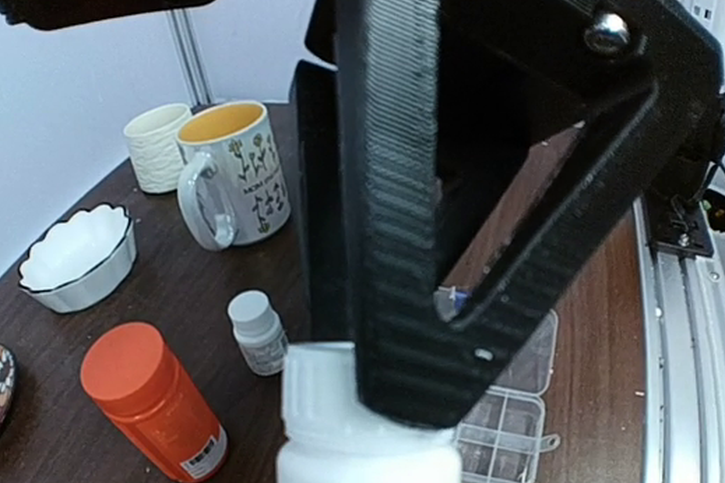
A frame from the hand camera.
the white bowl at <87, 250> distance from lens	47 centimeters
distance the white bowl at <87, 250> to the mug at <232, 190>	21 centimeters
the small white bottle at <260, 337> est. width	3 centimeters
